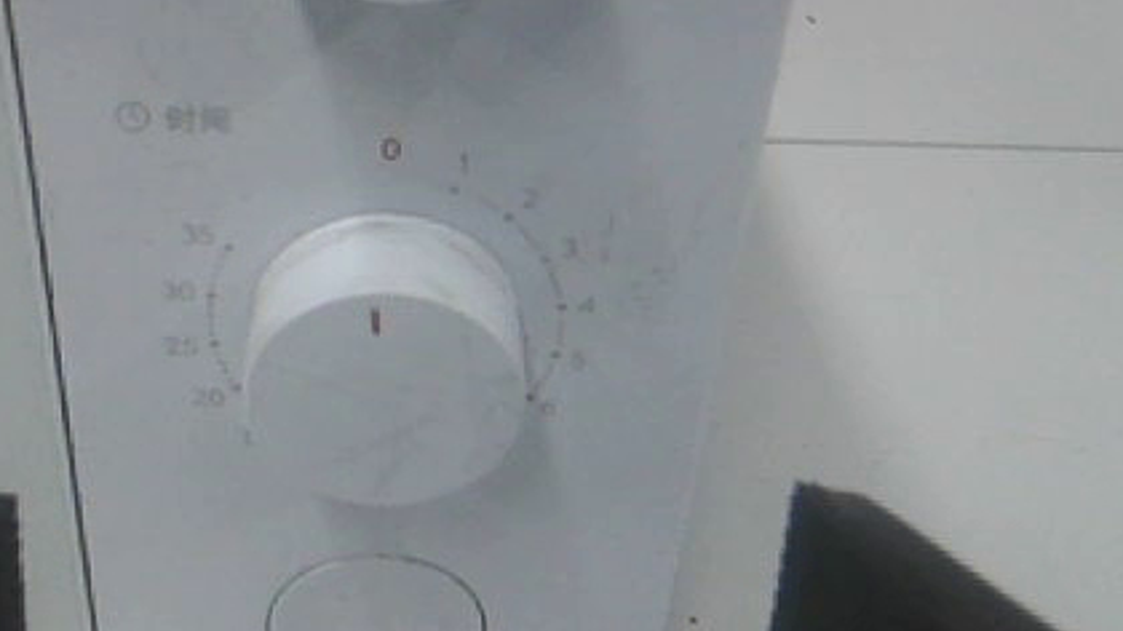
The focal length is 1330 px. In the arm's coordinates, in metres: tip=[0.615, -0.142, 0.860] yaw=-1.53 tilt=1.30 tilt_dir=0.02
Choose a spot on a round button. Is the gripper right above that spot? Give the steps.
Round button: at (372, 626)
Where the gripper would land: below the image
Gap right in the image ≈ 0.005 m
Gap up in the image ≈ 0.063 m
Image right, in the arm's axes = (cos(yaw), sin(yaw)) = (cos(-1.53), sin(-1.53)) = (0.041, -0.999)
Image up, in the arm's axes = (-sin(yaw), cos(yaw)) = (0.999, 0.041)
Move = gap right · image right + gap up · image up = 0.005 · (0.041, -0.999) + 0.063 · (0.999, 0.041) = (0.063, -0.002) m
Goal = tip + move = (0.615, -0.142) + (0.063, -0.002) = (0.678, -0.144) m
Distance to move = √(0.063² + (-0.002)²) = 0.063 m
Lined up (within 0.02 m)? 0.063 ≥ 0.02, so no
